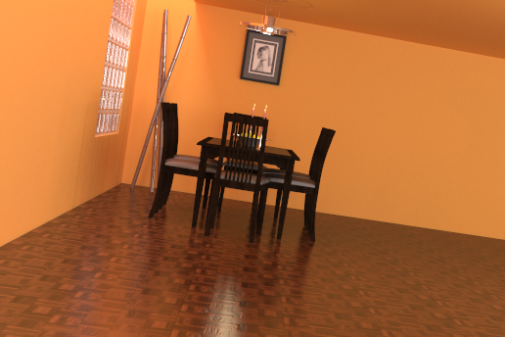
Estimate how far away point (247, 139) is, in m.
6.376
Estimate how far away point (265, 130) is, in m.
6.134
